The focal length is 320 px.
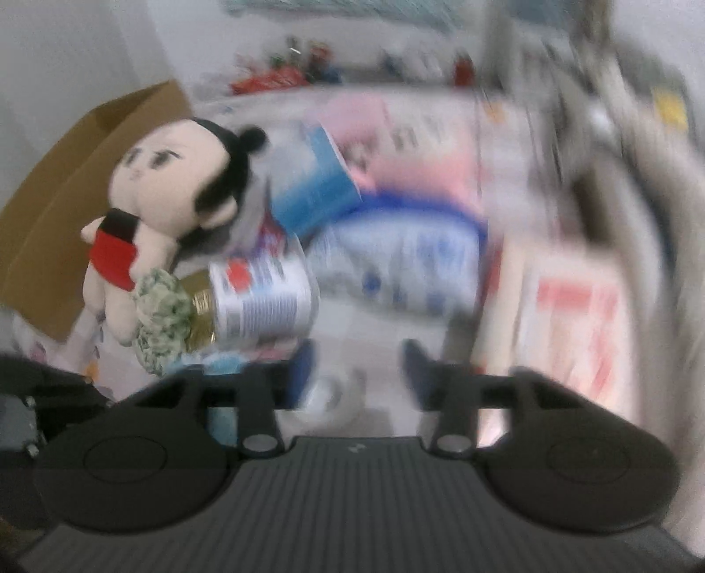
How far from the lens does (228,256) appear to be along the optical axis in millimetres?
309

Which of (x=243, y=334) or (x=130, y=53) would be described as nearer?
(x=243, y=334)

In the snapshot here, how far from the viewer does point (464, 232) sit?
0.255 m

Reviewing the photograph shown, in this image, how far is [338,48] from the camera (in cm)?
147.1

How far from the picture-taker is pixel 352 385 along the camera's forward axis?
0.225 meters

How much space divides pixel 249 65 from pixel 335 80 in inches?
17.38

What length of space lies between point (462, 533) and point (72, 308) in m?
0.443

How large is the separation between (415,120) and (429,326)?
0.605 ft

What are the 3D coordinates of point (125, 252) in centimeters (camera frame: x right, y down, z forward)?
(-20.3, -1.7, 24.8)

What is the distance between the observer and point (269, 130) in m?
0.440

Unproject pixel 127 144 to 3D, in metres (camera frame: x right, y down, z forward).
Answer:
(-0.299, -0.167, 0.345)

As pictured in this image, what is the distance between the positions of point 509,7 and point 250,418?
1.681 metres

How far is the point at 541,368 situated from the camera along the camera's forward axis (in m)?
0.164

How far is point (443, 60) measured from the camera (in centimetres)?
135.7

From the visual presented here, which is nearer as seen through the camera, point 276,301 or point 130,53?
point 276,301

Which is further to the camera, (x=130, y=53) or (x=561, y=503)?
(x=130, y=53)

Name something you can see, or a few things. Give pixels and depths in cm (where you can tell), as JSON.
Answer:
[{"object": "doll", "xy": [167, 194], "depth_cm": 25.4}, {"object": "white tissue roll", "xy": [334, 397], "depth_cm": 22.1}, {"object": "cardboard box", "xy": [65, 198]}]

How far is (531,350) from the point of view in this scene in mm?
172
